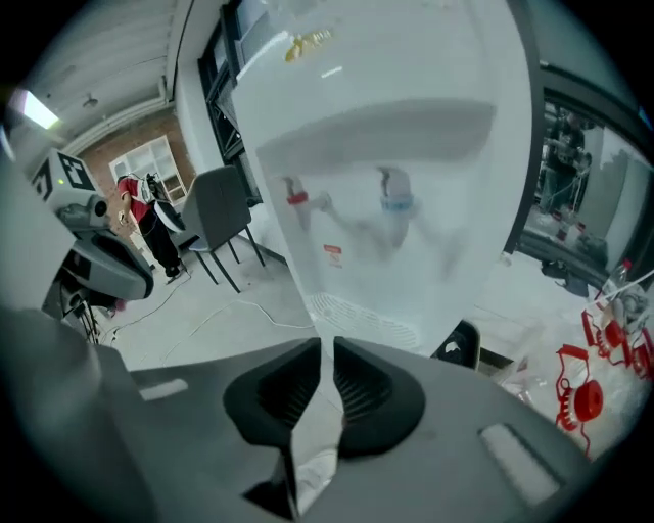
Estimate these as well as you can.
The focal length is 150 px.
For this image, determine the depth of the red tap at column 297, row 195.
(A) 0.102 m
(B) 0.157 m

B

Who is nearer to the camera, the surface at column 355, row 278 or the surface at column 262, row 290?
(A) the surface at column 355, row 278
(B) the surface at column 262, row 290

A

Can you estimate how far the red tap at column 297, row 195 is from the surface at column 355, row 278?
(A) 0.073 m
(B) 0.157 m

B

How far away from the viewer does the surface at column 282, row 276 sit?
(A) 3.265 m
(B) 1.926 m
(C) 1.136 m
(D) 0.670 m

C

Which is the more faraway one, the surface at column 209, row 273 or the surface at column 425, row 365?
(A) the surface at column 425, row 365
(B) the surface at column 209, row 273

B

What is the true 3D distance from the surface at column 425, row 365 to the surface at column 280, row 319?
(A) 0.885 m
(B) 1.663 m
(C) 0.470 m

A

dist the surface at column 209, row 273 to the surface at column 262, row 290?
(A) 0.544 m
(B) 1.124 m

A

